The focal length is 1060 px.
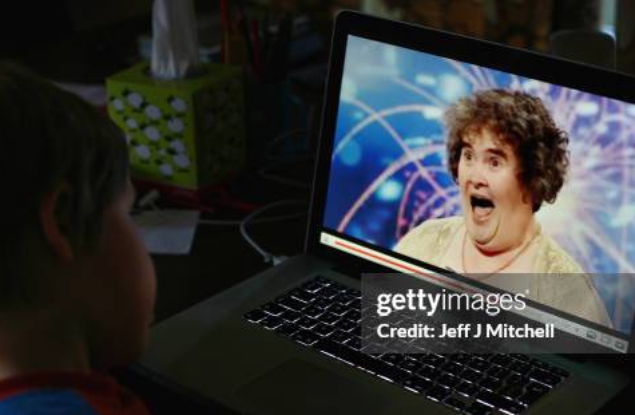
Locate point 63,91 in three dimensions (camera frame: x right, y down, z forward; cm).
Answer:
(-20, -9, 81)

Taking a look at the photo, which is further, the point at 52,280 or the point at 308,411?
the point at 308,411

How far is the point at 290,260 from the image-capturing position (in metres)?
1.31

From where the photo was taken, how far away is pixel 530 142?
1096 mm

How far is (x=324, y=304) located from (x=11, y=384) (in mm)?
476

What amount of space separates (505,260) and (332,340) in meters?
0.21

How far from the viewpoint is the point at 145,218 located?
1.49m

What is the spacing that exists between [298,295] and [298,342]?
89 millimetres

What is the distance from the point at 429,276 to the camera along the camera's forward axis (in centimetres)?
120

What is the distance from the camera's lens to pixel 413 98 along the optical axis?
1.19 metres

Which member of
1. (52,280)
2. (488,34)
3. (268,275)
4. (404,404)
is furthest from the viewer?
(488,34)

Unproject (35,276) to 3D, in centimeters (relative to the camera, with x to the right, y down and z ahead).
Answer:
(-21, 5, 79)

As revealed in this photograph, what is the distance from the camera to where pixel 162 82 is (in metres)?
1.50

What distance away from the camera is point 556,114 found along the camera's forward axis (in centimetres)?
108

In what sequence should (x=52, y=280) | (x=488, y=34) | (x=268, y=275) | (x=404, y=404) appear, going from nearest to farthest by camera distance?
(x=52, y=280), (x=404, y=404), (x=268, y=275), (x=488, y=34)

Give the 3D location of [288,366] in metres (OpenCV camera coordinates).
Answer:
(-0.03, 0.17, 1.12)

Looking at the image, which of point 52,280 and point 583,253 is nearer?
point 52,280

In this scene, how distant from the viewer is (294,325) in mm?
1183

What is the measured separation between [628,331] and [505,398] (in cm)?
14

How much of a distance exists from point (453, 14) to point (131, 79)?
151cm

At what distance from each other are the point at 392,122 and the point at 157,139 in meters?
0.43

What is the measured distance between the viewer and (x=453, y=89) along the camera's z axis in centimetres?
115

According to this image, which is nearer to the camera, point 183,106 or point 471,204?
point 471,204
